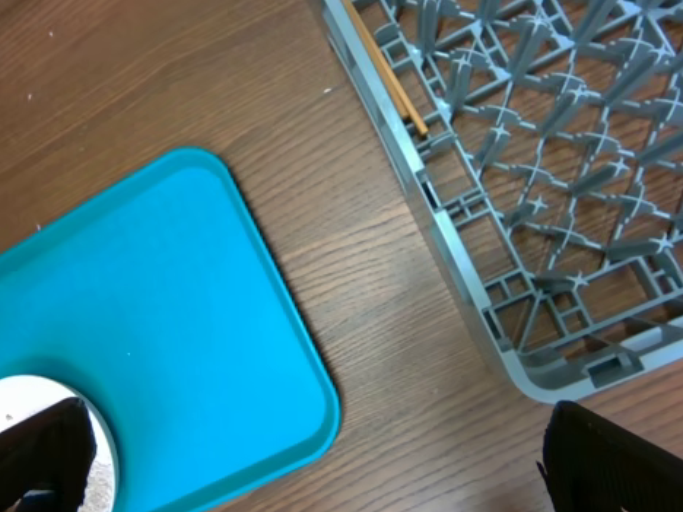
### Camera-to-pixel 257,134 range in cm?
43.4

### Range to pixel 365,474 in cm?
40.7

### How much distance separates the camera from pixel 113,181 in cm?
45.6

